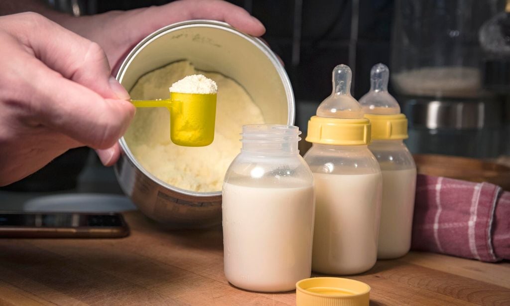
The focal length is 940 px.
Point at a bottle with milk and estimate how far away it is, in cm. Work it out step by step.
Pixel: (344, 182)
Edge pixels: (339, 65), (347, 272)
Size in pixels = √((347 - 339)² + (272 - 65)²) = 207 px
Actual size ≈ 15.0 cm
Depth = focal length · actual size / size in pixels = 940 · 15.0 / 207 = 68.1 cm
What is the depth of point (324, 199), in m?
0.673
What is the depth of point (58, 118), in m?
0.572
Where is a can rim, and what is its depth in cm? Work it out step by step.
Pixel: (199, 24)
Edge pixels: (136, 168), (242, 33)
Size in pixels = √((242 - 136)² + (168 - 33)²) = 172 px
Actual size ≈ 13.2 cm
Depth = focal length · actual size / size in pixels = 940 · 13.2 / 172 = 72.1 cm
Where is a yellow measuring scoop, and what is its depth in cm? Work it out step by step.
Pixel: (188, 116)
Edge pixels: (131, 100), (213, 129)
Size in pixels = √((213 - 131)² + (129 - 100)²) = 87 px
Actual size ≈ 6.0 cm
Depth = focal length · actual size / size in pixels = 940 · 6.0 / 87 = 64.8 cm
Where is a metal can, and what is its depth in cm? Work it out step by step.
Pixel: (212, 58)
Edge pixels: (152, 219), (232, 27)
Size in pixels = √((232 - 152)² + (219 - 27)²) = 208 px
Actual size ≈ 16.6 cm
Depth = focal length · actual size / size in pixels = 940 · 16.6 / 208 = 75.0 cm
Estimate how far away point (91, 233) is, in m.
0.770
